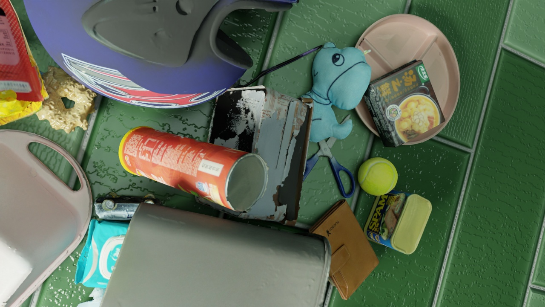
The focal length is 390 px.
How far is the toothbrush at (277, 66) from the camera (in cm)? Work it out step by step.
Edge pixels: (237, 87), (320, 45)
Real size across the line of sight ≈ 15.2 cm
Size in the image = √((320 - 237)² + (87 - 45)²) = 93 px
Depth = focal length · real size / size in the image = 390 · 15.2 / 93 = 63.7 cm
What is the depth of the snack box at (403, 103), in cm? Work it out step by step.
Edge pixels: (389, 72), (416, 137)
Real size across the line of sight ≈ 11.9 cm
Size in the image = √((416 - 389)² + (137 - 72)²) = 70 px
Depth = focal length · real size / size in the image = 390 · 11.9 / 70 = 66.3 cm
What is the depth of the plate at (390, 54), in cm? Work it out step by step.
Edge pixels: (407, 13), (407, 144)
Real size across the line of sight ≈ 23.3 cm
Size in the image = 144 - 13 = 131 px
Depth = focal length · real size / size in the image = 390 · 23.3 / 131 = 69.4 cm
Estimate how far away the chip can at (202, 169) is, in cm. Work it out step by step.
Edge pixels: (118, 150), (265, 188)
Real size across the line of sight ≈ 19.4 cm
Size in the image = √((265 - 118)² + (188 - 150)²) = 152 px
Depth = focal length · real size / size in the image = 390 · 19.4 / 152 = 49.8 cm
